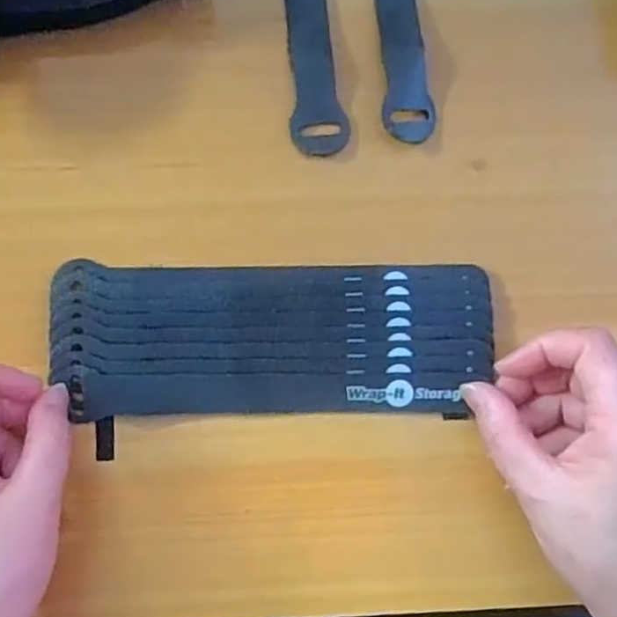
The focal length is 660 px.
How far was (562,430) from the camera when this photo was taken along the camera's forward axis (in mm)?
302

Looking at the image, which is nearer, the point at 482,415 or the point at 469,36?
the point at 482,415

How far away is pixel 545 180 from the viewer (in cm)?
33.4

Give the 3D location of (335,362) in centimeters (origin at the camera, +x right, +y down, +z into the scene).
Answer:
(1.2, 2.5, 30.4)

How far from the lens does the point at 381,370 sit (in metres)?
0.304

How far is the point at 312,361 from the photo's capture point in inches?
11.95

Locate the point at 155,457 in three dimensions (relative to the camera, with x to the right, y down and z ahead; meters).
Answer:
(-0.071, 0.069, 0.302)

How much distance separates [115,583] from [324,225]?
192 millimetres

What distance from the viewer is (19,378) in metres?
0.274

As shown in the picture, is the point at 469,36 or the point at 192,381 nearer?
the point at 192,381

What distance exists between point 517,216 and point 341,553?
18.0cm

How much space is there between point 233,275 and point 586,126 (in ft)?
0.641

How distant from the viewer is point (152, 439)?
30.1 cm

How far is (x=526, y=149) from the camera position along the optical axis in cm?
33.6

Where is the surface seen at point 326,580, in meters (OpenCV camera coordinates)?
(0.008, 0.125, 0.298)

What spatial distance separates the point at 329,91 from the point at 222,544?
0.220 m

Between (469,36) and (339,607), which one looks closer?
(339,607)

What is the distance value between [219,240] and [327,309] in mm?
60

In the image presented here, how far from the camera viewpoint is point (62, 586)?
292 millimetres

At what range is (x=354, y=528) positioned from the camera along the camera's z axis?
11.86 inches

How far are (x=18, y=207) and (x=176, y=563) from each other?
0.606 feet
